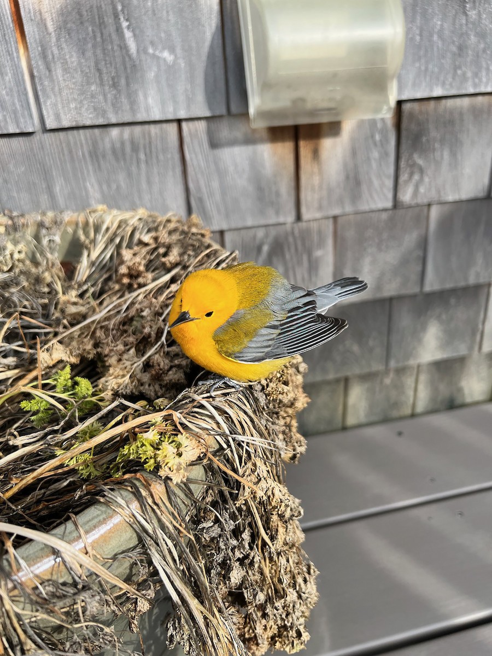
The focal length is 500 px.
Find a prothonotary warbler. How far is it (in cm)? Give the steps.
Location: (252, 318)
Edge pixels: (169, 327), (366, 287)
Size in the image = sqrt((366 - 169)**2 + (327 - 287)**2) = 201 px
Actual size ~ 11.5 cm
Distance = focal length * actual size / size in the image = 500 * 11.5 / 201 = 28.6 cm
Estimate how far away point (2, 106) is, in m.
0.347
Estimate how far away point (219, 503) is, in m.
0.230
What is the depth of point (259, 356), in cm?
27.9
